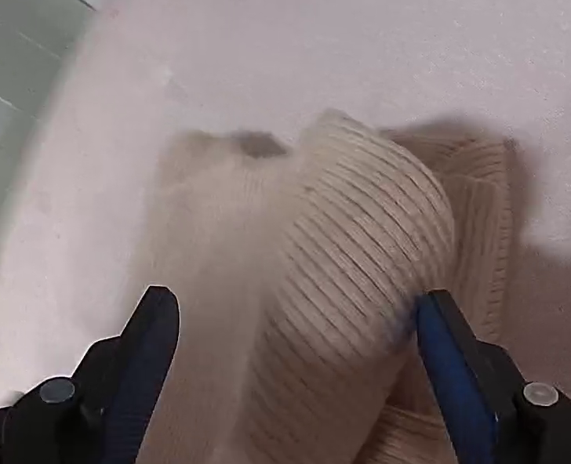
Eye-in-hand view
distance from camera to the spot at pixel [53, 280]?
approximately 52.2 centimeters
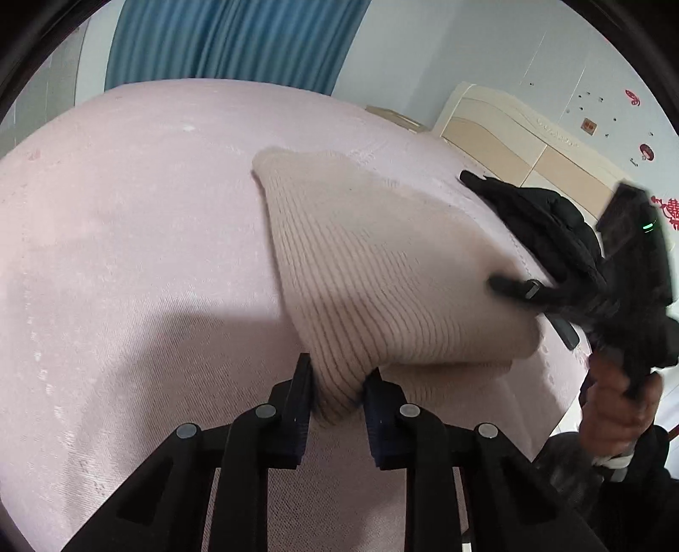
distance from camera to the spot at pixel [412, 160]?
approximately 64.0 centimeters
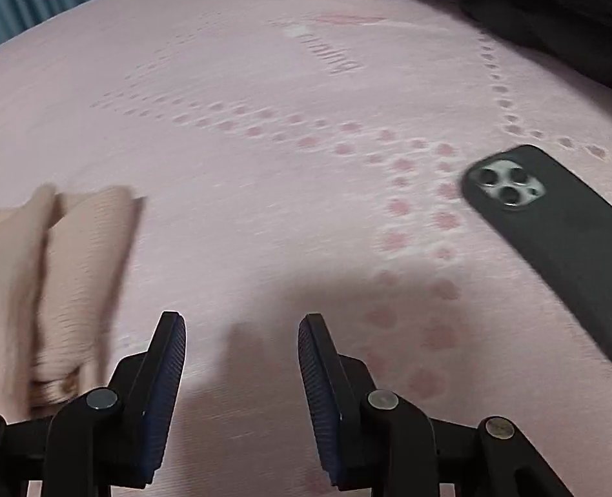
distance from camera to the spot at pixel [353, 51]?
approximately 37.8 centimeters
